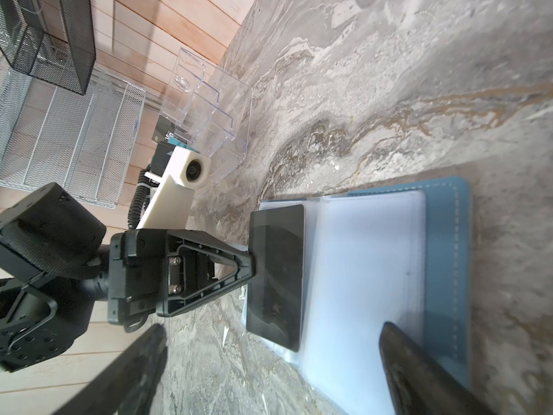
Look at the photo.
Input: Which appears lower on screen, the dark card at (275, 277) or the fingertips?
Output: The fingertips
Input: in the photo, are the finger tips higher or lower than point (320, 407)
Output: Higher
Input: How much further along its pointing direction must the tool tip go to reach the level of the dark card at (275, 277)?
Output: Approx. 63 millimetres
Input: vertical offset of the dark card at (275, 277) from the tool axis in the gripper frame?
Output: 31 millimetres down
